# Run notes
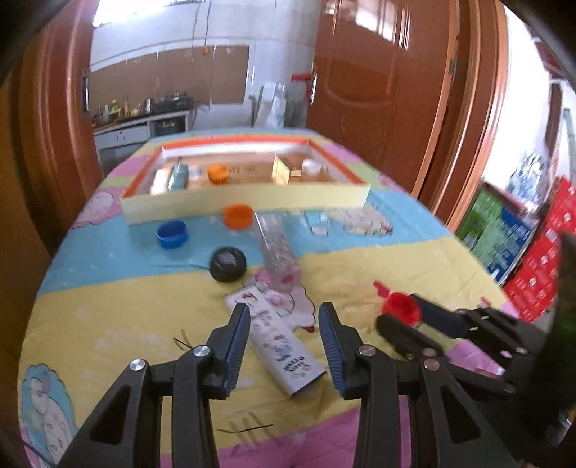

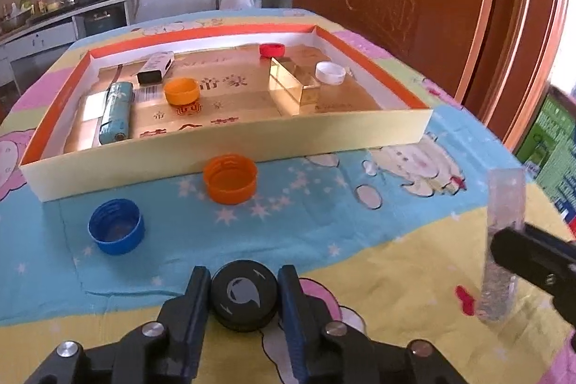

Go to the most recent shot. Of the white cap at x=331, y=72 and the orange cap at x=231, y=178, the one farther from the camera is the white cap.
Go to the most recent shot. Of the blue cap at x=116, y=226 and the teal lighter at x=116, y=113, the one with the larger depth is the teal lighter.
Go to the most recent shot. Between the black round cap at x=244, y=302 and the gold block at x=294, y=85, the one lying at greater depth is the gold block.
